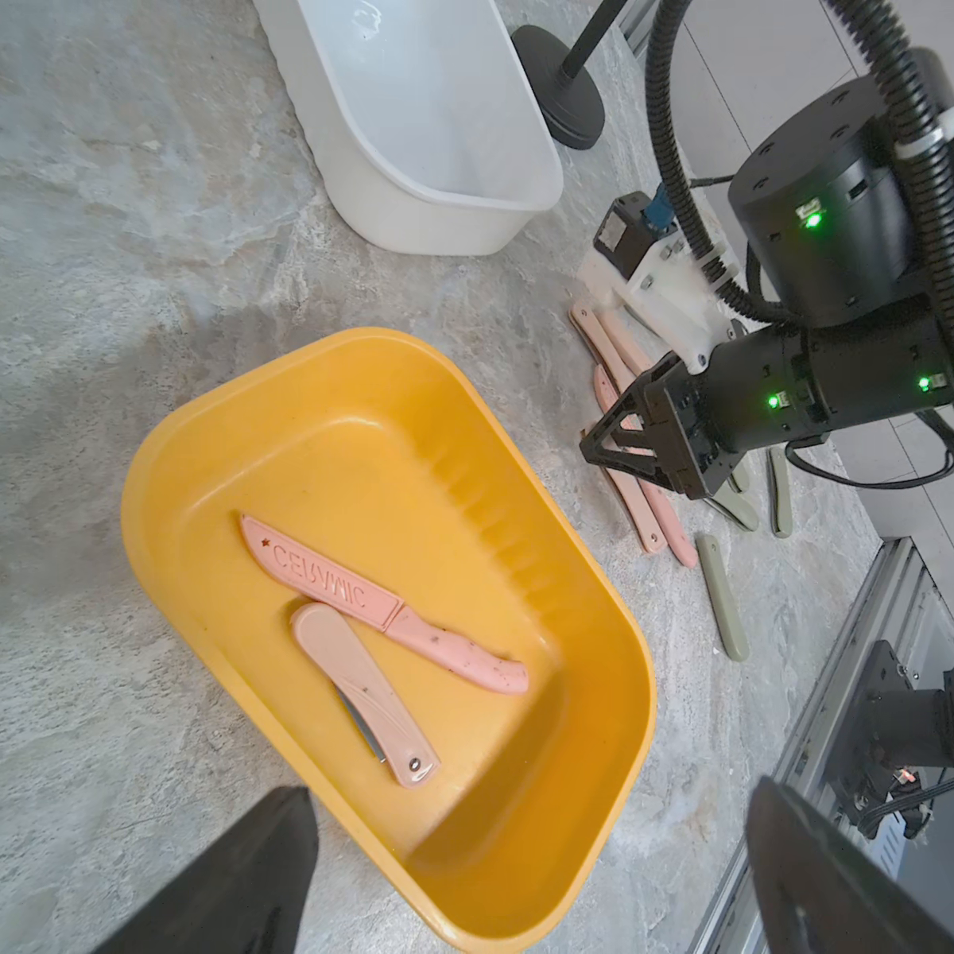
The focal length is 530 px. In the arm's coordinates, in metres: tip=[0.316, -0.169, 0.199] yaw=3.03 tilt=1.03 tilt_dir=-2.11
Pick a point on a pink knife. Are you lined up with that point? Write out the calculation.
Pink knife: pixel (288, 561)
Spot straight below the gripper: (296, 777)
Error right in the image ~ -0.021 m
Error up in the image ~ 0.086 m
Image right, in the arm's axes = (cos(yaw), sin(yaw)) = (cos(3.03), sin(3.03)) = (-0.994, 0.111)
Image up, in the arm's axes = (-sin(yaw), cos(yaw)) = (-0.111, -0.994)
Move = error right * image right + error up * image up = -0.021 * (-0.994, 0.111) + 0.086 * (-0.111, -0.994) = (0.011, -0.088) m
Target = tip + move = (0.316, -0.169) + (0.011, -0.088) = (0.327, -0.257) m
Length of the move = sqrt(0.011**2 + (-0.088)**2) = 0.089 m
Lined up (within 0.02 m)? 0.089 >= 0.02, so no
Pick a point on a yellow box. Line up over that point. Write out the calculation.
Yellow box: pixel (352, 442)
Spot straight below the gripper: (296, 777)
Error right in the image ~ -0.001 m
Error up in the image ~ 0.153 m
Image right, in the arm's axes = (cos(yaw), sin(yaw)) = (cos(3.03), sin(3.03)) = (-0.994, 0.111)
Image up, in the arm's axes = (-sin(yaw), cos(yaw)) = (-0.111, -0.994)
Move = error right * image right + error up * image up = -0.001 * (-0.994, 0.111) + 0.153 * (-0.111, -0.994) = (-0.016, -0.152) m
Target = tip + move = (0.316, -0.169) + (-0.016, -0.152) = (0.300, -0.321) m
Length of the move = sqrt((-0.016)**2 + (-0.152)**2) = 0.153 m
Lined up before the move (within 0.02 m)? 0.153 >= 0.02, so no
